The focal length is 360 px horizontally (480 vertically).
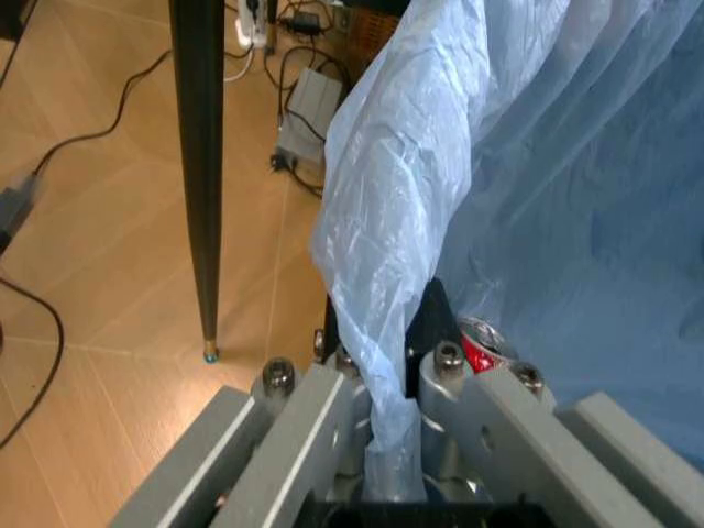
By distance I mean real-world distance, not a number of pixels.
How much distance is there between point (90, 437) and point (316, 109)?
32.56 inches

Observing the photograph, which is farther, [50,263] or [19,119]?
[19,119]

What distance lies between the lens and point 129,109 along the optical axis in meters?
1.01

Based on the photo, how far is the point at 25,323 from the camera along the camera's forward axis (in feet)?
2.56

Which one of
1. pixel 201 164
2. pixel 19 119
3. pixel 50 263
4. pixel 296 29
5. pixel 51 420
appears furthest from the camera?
pixel 296 29

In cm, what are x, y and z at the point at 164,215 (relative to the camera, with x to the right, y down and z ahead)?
(-48.3, -10.5, 92.3)

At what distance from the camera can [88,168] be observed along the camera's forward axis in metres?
0.93

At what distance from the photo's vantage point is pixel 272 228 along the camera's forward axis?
0.97 meters

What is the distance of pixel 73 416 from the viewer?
740mm

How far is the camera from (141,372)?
79.2cm

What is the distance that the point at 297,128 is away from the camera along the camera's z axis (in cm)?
103.8

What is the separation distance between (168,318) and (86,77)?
0.62 m

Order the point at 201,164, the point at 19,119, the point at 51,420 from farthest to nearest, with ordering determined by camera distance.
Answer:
1. the point at 19,119
2. the point at 51,420
3. the point at 201,164

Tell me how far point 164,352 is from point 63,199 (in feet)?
1.33

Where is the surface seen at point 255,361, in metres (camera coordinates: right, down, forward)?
(-0.224, 0.163, 0.843)

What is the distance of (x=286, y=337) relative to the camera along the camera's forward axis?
2.879ft

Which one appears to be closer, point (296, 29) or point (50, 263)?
point (50, 263)

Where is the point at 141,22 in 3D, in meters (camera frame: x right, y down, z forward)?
(-0.659, -0.581, 1.115)

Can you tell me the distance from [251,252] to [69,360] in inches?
16.80

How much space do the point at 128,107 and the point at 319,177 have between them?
1.839 ft

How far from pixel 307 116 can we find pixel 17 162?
0.74 m

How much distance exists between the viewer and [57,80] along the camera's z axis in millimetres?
993

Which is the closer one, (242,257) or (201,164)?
(201,164)
